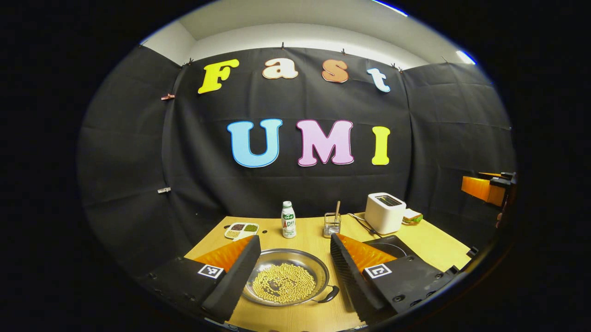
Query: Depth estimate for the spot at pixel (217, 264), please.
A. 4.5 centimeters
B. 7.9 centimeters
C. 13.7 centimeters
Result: B. 7.9 centimeters
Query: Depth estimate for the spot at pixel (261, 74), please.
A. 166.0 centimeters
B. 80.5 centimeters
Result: B. 80.5 centimeters
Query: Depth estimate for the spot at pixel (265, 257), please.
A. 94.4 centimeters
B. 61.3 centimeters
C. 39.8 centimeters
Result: C. 39.8 centimeters
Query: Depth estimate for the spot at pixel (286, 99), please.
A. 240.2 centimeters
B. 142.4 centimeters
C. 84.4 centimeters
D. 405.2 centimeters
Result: C. 84.4 centimeters
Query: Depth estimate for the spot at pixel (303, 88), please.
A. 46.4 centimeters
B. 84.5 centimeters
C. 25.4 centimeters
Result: B. 84.5 centimeters
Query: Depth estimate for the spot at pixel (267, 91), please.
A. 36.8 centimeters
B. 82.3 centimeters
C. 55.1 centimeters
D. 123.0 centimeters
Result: B. 82.3 centimeters
